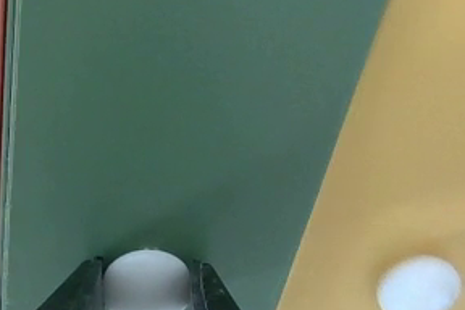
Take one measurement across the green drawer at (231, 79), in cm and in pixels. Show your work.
Real span ≈ 6.8 cm
Edges: (7, 68), (354, 85)
Apparent span = √((354 − 7)² + (85 − 68)²) = 347 px
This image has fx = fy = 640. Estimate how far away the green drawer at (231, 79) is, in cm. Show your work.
Depth = focal length × real span / apparent span = 640 × 6.8 / 347 = 12.5 cm
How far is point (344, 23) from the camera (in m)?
0.118
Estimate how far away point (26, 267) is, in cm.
14.8
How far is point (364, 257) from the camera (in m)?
0.167
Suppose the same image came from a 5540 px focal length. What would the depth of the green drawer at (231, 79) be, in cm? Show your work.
Depth = focal length × real span / apparent span = 5540 × 6.8 / 347 = 108.6 cm
